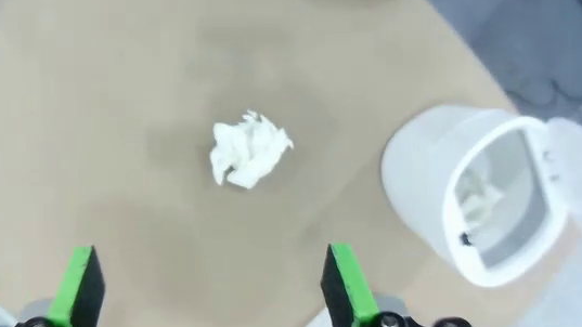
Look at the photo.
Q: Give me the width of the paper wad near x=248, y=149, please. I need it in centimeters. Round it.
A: Approximately 7 cm.
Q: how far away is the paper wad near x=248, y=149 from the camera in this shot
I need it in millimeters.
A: Approximately 366 mm.
